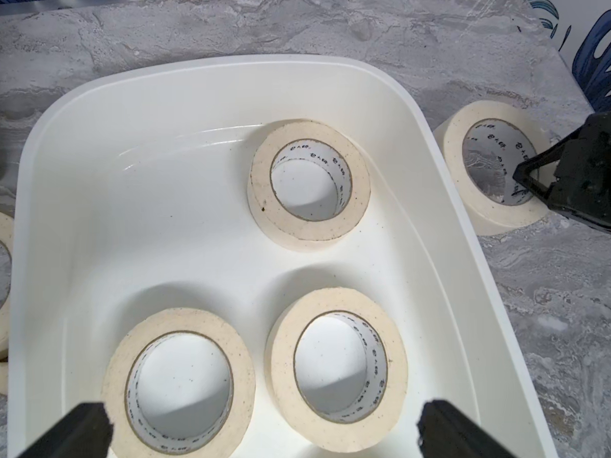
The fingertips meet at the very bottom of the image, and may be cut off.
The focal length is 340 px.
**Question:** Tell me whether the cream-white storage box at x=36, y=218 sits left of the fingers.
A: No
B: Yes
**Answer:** B

